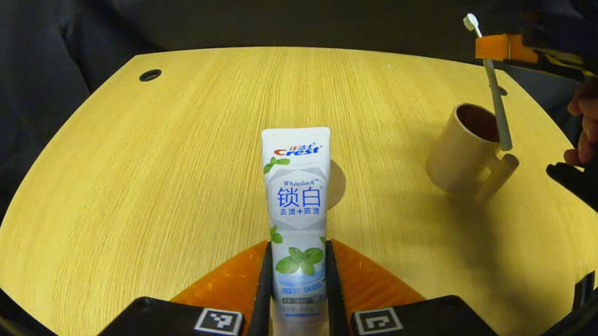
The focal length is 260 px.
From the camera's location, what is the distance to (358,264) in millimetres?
120

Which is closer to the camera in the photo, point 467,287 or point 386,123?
point 467,287

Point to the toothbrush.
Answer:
[494,88]

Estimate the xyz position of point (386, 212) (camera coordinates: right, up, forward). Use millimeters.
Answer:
(94, -57, 266)

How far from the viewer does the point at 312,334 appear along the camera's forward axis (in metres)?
0.12

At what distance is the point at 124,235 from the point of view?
23.4 cm

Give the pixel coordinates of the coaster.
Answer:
(335, 184)

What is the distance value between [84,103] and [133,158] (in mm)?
276

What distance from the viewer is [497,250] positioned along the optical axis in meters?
0.22

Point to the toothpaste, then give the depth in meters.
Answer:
(296, 216), 0.123 meters

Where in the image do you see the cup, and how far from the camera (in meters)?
(464, 156), 0.233 meters

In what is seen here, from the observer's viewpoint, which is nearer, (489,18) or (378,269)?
(378,269)

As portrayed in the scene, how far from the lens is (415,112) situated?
38.3 centimetres

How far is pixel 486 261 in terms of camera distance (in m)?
0.22

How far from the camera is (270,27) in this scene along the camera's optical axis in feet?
1.60

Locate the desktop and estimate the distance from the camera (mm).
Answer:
(153, 184), 283 mm

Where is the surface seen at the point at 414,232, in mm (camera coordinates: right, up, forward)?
(122, -81, 249)

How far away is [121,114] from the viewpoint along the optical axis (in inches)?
14.55

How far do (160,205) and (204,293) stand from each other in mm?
211

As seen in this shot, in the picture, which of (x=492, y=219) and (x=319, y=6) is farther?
(x=319, y=6)

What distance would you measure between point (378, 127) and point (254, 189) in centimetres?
20.4

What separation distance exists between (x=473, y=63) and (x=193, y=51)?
73.5cm
